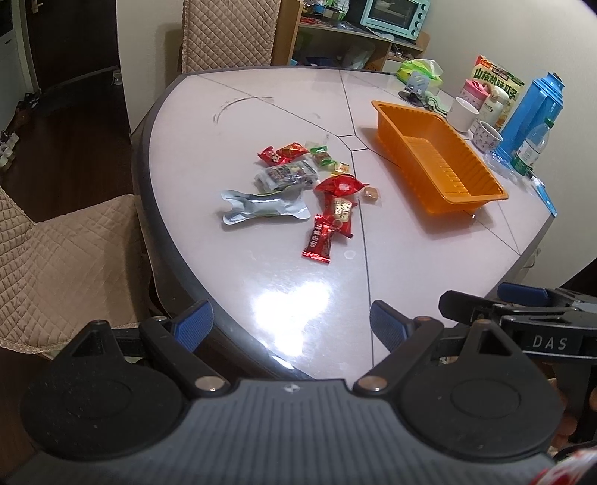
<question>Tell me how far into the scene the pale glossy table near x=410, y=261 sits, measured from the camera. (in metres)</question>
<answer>about 0.367 metres</answer>
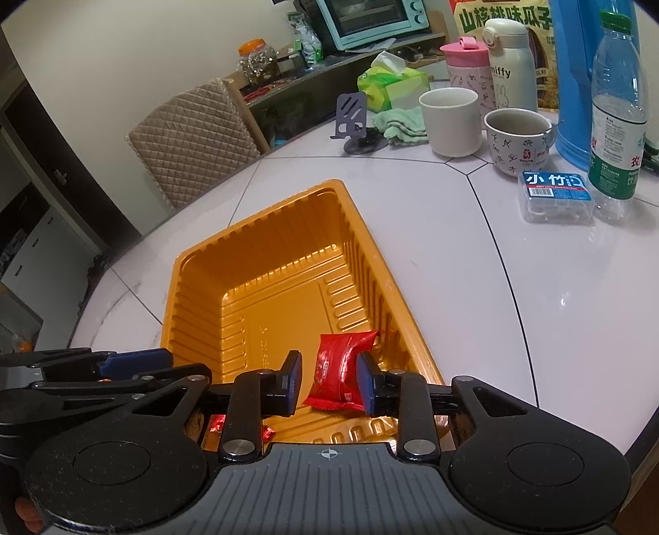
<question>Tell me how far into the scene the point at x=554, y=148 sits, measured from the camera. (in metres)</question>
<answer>about 0.327 metres</answer>
